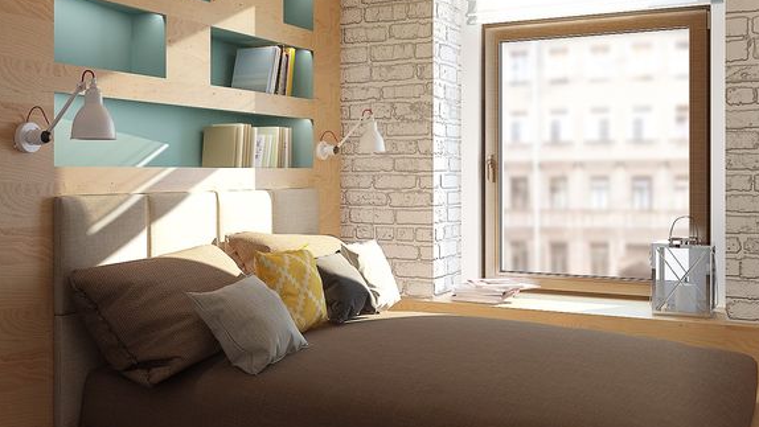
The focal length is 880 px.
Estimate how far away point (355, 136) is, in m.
4.320
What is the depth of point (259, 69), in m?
3.988
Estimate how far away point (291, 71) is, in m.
4.148
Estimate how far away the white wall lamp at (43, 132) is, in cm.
263.5
